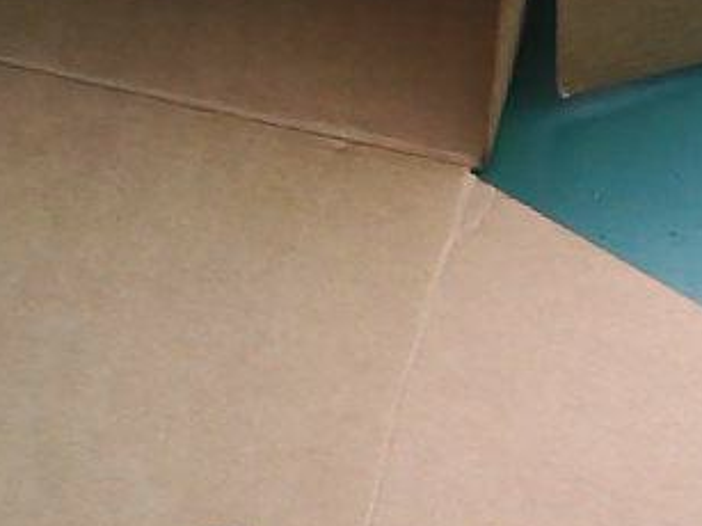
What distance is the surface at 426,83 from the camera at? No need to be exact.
roughly 13 inches
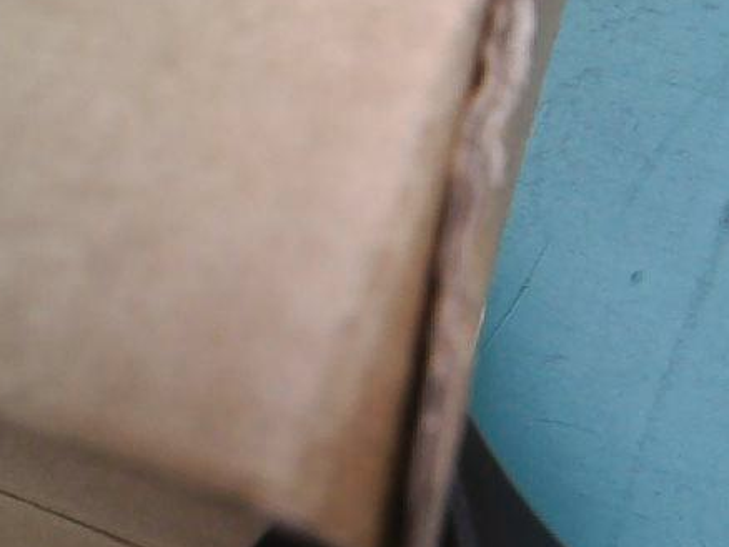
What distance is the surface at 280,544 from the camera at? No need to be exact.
roughly 3 inches
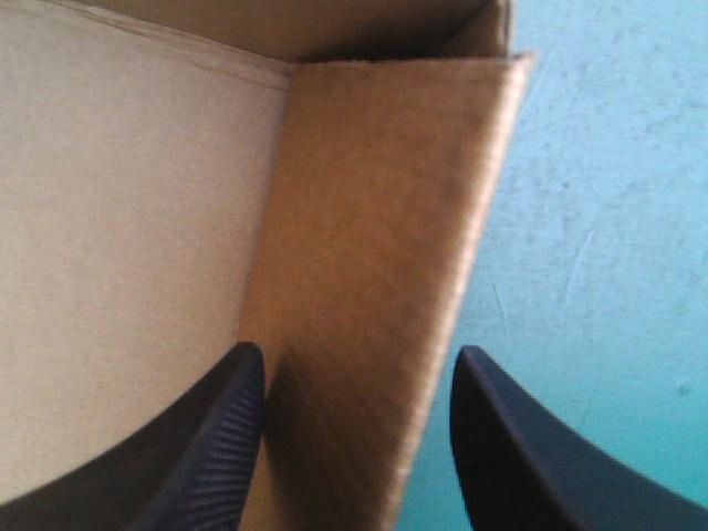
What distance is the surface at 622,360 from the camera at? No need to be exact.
roughly 7 inches
